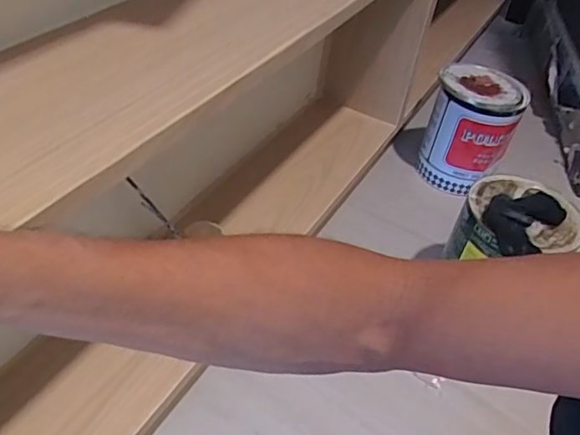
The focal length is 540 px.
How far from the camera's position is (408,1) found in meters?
0.926

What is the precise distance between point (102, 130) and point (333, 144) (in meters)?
0.653

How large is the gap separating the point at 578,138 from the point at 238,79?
108.4cm

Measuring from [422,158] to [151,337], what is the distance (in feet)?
3.116

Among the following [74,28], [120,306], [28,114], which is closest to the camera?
[120,306]

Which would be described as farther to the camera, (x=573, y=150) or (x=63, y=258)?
(x=573, y=150)

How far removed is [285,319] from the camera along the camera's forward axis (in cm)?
29.4

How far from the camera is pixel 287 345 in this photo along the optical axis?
303mm

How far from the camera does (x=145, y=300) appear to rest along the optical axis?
0.261 m

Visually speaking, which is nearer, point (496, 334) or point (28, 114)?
point (496, 334)

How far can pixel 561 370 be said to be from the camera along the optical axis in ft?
0.839

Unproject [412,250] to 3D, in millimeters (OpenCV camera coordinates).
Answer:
(228, 62, 1004)

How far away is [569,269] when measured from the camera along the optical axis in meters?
0.280

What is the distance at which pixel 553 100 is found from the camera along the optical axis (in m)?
1.378

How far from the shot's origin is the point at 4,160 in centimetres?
33.5

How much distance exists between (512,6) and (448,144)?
1203 millimetres

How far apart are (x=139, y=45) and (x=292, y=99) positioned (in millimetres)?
632

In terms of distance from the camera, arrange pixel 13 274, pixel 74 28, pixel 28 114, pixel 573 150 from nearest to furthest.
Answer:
pixel 13 274 < pixel 28 114 < pixel 74 28 < pixel 573 150

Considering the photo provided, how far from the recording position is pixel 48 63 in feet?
1.256

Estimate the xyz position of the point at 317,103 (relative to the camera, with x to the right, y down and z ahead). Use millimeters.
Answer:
(56, -230, 1083)

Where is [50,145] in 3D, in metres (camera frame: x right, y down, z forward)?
(-0.156, -0.047, 0.350)

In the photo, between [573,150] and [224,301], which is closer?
[224,301]

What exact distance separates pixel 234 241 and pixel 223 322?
0.045 m
